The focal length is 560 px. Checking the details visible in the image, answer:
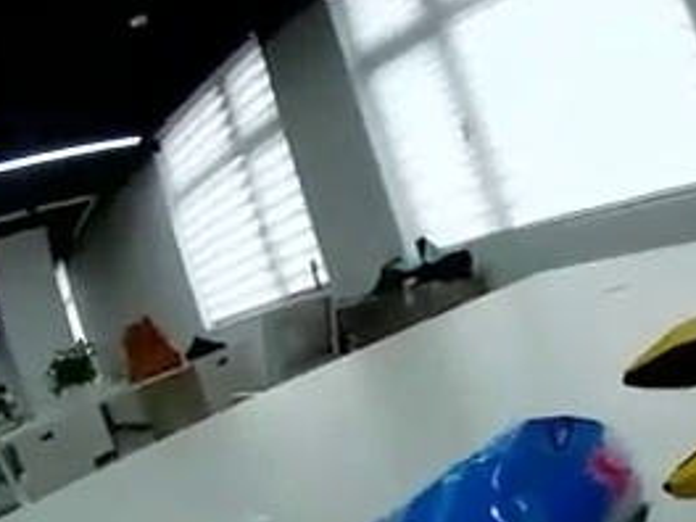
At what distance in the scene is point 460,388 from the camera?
2.162ft

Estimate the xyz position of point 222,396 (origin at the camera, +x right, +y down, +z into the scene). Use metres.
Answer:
(-0.729, 0.753, 3.078)

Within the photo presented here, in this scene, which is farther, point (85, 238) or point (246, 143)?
point (85, 238)

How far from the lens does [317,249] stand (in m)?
3.424

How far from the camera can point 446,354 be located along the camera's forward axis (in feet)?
2.931

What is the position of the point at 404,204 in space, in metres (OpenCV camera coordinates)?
(0.292, -0.301, 2.927)

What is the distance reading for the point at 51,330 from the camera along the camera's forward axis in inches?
189.38

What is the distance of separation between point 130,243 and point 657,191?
4535mm

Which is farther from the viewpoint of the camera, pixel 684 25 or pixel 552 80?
pixel 552 80

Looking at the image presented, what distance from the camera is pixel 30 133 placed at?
12.480 ft

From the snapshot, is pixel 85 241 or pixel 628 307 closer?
pixel 628 307

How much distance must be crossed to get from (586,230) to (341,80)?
1618 mm

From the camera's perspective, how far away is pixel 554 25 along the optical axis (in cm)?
219.8

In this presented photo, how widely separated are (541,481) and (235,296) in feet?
13.155

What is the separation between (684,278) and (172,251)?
14.135 ft

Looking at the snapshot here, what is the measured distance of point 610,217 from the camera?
2119 mm

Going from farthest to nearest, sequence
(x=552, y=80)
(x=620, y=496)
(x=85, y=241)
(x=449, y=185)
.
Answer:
(x=85, y=241) > (x=449, y=185) > (x=552, y=80) > (x=620, y=496)

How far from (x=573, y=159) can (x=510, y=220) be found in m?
0.426

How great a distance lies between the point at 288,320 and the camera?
285.4cm

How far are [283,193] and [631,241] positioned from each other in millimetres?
2223

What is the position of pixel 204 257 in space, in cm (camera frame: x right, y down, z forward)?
(-114.4, -5.6, 436.0)

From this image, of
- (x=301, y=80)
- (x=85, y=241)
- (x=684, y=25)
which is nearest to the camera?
(x=684, y=25)

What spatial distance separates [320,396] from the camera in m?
0.884
